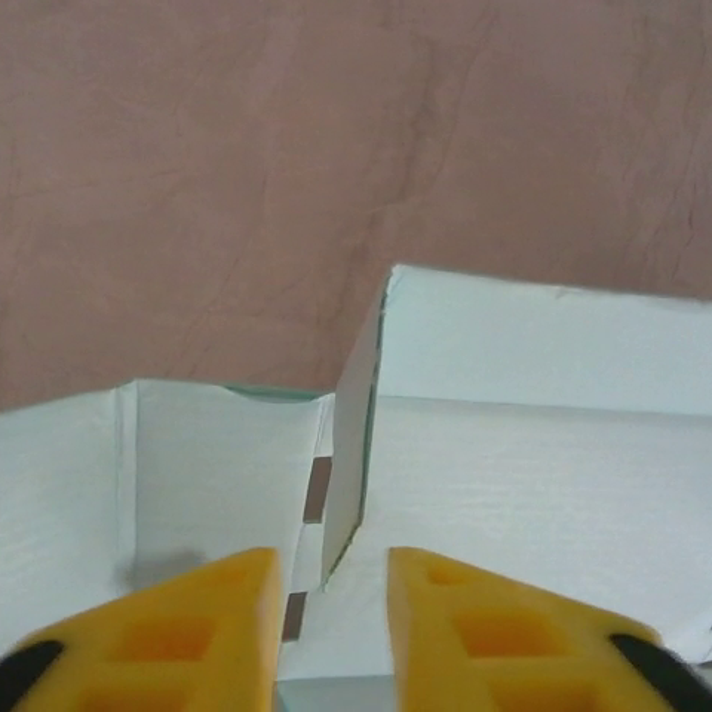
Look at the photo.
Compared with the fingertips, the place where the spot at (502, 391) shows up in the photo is higher.
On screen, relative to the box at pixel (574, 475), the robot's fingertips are lower.
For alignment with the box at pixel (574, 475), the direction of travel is right.
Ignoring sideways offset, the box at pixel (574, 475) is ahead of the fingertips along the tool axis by 0.050m.
